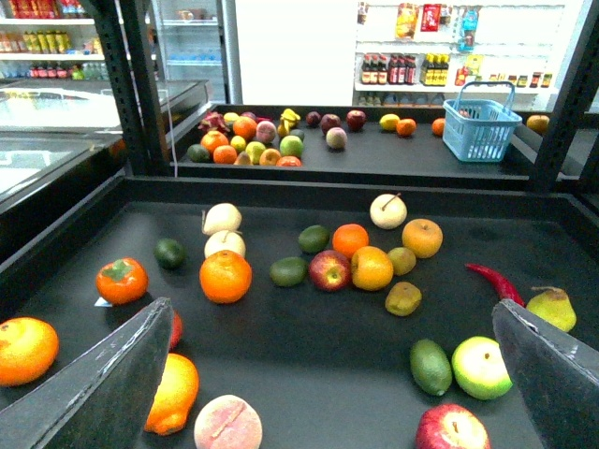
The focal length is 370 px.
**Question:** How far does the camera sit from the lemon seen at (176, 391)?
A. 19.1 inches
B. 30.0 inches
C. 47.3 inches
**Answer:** A. 19.1 inches

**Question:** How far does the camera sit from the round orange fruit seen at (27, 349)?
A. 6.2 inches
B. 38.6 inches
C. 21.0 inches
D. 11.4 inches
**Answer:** C. 21.0 inches

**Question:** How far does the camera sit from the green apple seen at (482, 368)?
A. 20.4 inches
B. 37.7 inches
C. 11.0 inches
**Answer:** A. 20.4 inches

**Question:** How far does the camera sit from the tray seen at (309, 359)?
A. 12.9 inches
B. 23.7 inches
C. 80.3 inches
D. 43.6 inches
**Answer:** B. 23.7 inches

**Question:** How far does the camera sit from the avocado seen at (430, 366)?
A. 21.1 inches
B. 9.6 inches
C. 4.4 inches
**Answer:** A. 21.1 inches

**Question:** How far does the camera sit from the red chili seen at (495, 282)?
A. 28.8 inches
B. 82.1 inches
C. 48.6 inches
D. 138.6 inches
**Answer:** A. 28.8 inches

